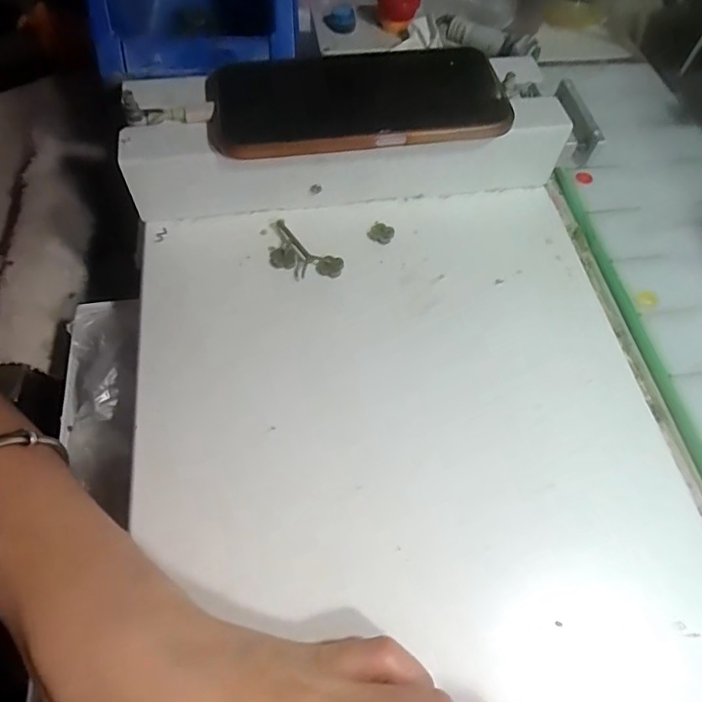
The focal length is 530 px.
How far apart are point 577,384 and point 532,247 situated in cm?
9.0

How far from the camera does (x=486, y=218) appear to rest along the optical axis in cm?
32.7

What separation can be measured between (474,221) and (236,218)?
0.145 meters

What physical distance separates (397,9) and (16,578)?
375 mm

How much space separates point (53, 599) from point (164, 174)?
0.691ft

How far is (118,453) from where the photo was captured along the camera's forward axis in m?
0.296

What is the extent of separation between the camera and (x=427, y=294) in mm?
298

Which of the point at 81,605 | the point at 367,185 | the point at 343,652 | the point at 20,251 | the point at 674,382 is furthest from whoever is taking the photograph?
the point at 20,251

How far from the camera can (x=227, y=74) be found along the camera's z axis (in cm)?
30.4

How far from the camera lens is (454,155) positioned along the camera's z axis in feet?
1.020

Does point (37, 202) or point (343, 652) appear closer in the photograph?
point (343, 652)

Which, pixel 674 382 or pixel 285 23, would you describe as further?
pixel 285 23

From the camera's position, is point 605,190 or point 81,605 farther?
point 605,190

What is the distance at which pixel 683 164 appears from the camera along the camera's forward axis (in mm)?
348

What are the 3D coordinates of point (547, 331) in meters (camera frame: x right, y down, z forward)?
(0.109, -0.011, 0.291)

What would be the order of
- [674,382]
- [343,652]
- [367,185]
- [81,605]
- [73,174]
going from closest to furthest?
1. [81,605]
2. [343,652]
3. [674,382]
4. [367,185]
5. [73,174]

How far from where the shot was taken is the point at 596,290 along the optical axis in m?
0.309

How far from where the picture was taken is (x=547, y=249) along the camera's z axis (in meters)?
0.317

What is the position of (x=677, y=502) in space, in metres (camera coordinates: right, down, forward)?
(0.153, 0.071, 0.247)

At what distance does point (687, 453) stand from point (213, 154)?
28.2cm

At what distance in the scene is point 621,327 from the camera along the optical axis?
29.4cm

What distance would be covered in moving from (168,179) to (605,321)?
255 millimetres

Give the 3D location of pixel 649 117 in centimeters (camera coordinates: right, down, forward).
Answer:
(20.8, -16.3, 36.8)
